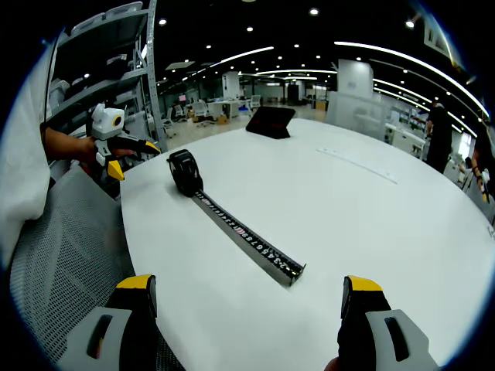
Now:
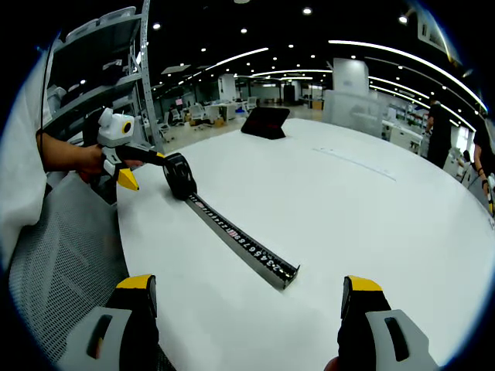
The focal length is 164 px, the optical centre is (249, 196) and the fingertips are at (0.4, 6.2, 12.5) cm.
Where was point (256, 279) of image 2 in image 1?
[262, 277]
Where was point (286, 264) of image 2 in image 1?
[292, 262]
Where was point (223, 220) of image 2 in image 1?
[230, 218]
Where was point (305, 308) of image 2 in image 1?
[309, 305]
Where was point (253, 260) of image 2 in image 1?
[260, 258]
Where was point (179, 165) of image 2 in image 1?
[186, 162]
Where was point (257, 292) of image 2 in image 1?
[261, 290]
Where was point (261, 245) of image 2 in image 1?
[268, 243]
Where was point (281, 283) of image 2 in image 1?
[287, 280]
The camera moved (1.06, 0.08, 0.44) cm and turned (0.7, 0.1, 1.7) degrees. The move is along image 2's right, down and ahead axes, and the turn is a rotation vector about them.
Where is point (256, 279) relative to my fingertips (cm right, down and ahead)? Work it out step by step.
Same point in image 1: (262, 277)
Lens distortion: small
With the camera's turn undone = (262, 277) rotated by (-0.7, -0.1, -1.7) degrees = (264, 279)
Parallax in x = 264 - 256 = 8 px, too small to triangulate
Depth ≈ 17.3 cm
Right of the camera ≈ 0.7 cm
Down from the camera ≈ 9.6 cm
Offset = (right, down, depth) - fingertips = (0.7, 9.6, 17.3) - (0.4, 6.2, 12.5) = (0.3, 3.4, 4.8) cm
Between the fingers? no
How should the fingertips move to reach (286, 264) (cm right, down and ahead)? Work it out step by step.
Same point in image 1: (292, 262)
Lens distortion: small
With the camera's turn undone = (292, 262) rotated by (-0.7, -0.1, -1.7) degrees = (294, 263)
Parallax in x = 294 - 286 = 8 px, too small to triangulate
Depth ≈ 16.9 cm
Right of the camera ≈ 4.1 cm
Down from the camera ≈ 7.6 cm
Offset = (right, down, depth) - fingertips = (4.1, 7.6, 16.9) - (0.4, 6.2, 12.5) = (3.7, 1.4, 4.4) cm
Between the fingers? no
